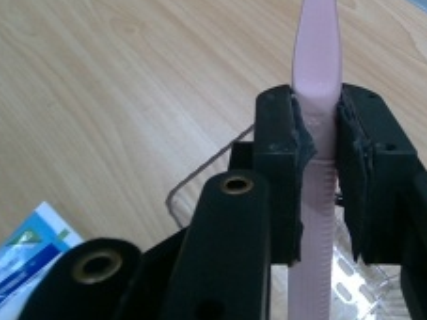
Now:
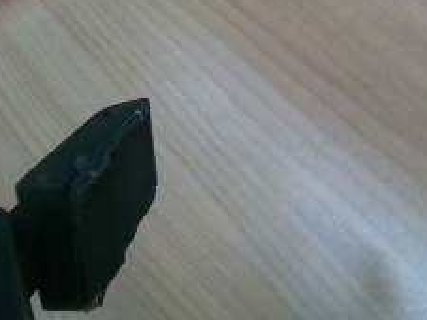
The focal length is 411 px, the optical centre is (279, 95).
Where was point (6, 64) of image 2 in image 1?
out of view
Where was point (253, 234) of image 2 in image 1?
out of view
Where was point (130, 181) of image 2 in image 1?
on the gripper
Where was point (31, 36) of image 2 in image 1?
out of view
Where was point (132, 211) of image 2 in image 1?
on the gripper
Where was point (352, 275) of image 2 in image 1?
out of view
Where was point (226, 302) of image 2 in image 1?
out of view
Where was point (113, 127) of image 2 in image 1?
on the gripper
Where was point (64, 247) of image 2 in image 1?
on the gripper
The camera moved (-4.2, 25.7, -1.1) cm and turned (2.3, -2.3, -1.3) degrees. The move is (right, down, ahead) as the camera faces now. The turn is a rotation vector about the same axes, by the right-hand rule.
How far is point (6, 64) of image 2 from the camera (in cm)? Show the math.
Match in image 1: out of view, so can't triangulate
Estimated depth ≈ 21.1 cm
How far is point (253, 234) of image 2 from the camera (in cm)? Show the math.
Match in image 1: out of view, so can't triangulate
Estimated depth ≈ 16.2 cm
